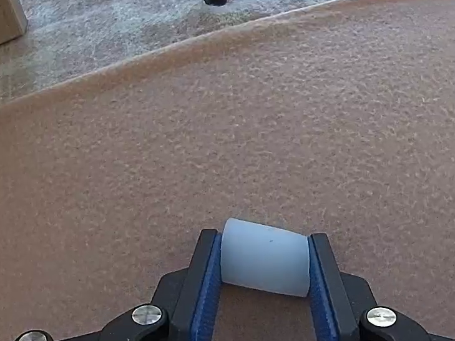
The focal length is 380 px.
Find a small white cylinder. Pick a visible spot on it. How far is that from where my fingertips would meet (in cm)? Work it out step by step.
Where the fingertips would meet: at (262, 239), depth ≈ 13.1 cm
Small white cylinder: at (263, 257), depth ≈ 12.0 cm
Forward = object depth - fingertip depth = 12.0 - 13.1 = -1.1 cm
Right of the fingertips ≈ 0.0 cm
Down from the fingertips ≈ 0.4 cm
Straight-line distance = sqrt(forward^2 + right^2 + down^2) = sqrt((-1.1)^2 + 0.0^2 + 0.4^2) = 1.2 cm
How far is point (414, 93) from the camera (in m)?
0.173
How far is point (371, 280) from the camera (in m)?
0.129
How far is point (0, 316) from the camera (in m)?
0.113
